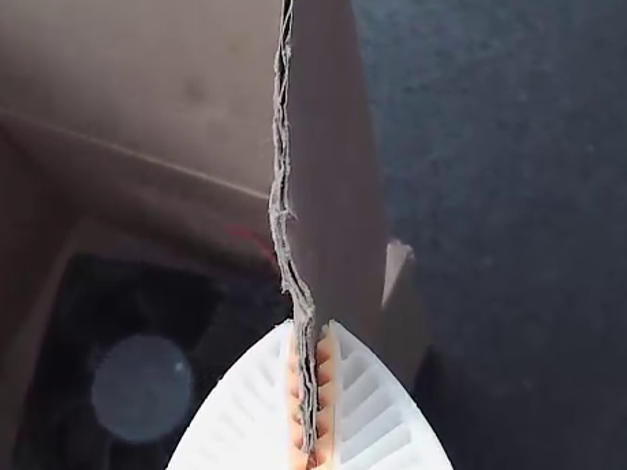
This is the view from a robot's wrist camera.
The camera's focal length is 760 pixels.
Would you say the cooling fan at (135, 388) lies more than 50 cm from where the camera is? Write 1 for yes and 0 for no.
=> 0
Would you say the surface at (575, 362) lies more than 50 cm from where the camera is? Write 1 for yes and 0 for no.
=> 0
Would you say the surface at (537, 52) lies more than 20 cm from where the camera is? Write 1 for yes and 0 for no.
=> 1
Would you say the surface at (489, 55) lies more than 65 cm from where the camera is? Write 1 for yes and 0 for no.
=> 0
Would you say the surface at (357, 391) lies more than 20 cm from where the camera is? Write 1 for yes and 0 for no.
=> 0
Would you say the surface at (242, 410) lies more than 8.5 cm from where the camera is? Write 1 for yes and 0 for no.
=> 1
